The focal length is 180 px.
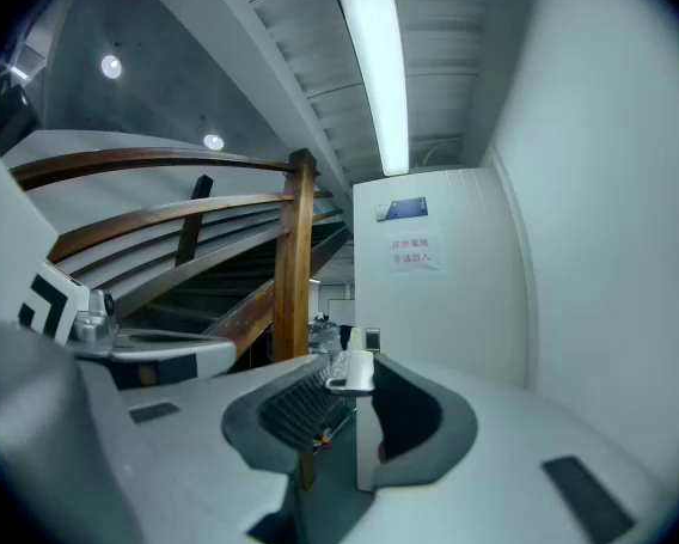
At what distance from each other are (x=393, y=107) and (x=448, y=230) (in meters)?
0.706

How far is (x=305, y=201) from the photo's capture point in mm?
1083

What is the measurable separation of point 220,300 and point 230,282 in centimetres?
29.1

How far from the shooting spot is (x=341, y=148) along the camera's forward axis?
1363 millimetres

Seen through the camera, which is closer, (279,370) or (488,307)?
(279,370)

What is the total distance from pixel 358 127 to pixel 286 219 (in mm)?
913

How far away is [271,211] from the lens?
2841mm

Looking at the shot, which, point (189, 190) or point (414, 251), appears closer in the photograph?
point (414, 251)

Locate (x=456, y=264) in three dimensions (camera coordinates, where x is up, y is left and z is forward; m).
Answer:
(0.030, -0.557, 0.765)

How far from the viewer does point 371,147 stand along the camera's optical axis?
134.0 centimetres

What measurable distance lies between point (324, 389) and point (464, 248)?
919mm

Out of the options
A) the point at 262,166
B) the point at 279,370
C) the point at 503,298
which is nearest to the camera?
the point at 279,370

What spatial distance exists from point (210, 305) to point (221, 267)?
79.6 cm

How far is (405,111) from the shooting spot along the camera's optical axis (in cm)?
71.3

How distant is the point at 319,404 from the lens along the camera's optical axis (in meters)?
0.092

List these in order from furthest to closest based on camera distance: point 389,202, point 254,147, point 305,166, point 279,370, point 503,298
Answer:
point 254,147
point 305,166
point 389,202
point 503,298
point 279,370

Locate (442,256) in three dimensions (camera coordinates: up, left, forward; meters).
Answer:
(0.073, -0.502, 0.796)

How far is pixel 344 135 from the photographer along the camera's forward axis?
1.223 m

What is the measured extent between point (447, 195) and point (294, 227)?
34.31 inches

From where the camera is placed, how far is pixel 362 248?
96.5 cm

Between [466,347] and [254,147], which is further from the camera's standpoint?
[254,147]

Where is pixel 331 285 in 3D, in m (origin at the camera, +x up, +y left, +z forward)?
(-0.395, 0.234, 5.393)

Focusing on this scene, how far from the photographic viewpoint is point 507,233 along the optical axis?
0.672 m
